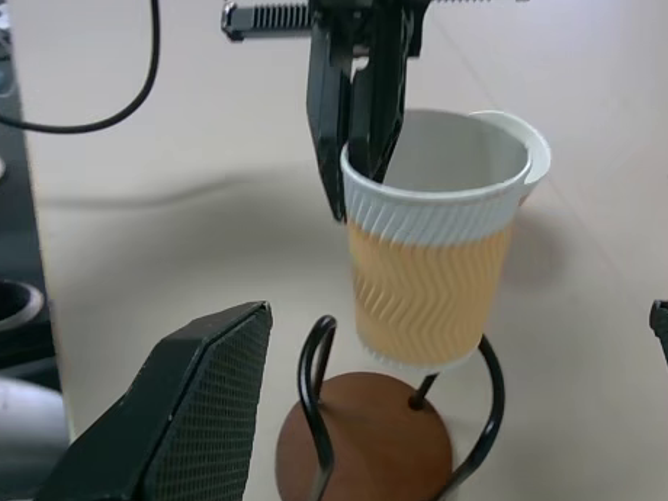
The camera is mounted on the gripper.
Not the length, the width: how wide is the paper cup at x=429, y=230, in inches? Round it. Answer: Looks like 2 inches.
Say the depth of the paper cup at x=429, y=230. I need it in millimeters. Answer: Roughly 185 millimeters.
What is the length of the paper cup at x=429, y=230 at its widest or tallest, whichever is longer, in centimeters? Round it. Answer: Probably 10 centimeters.
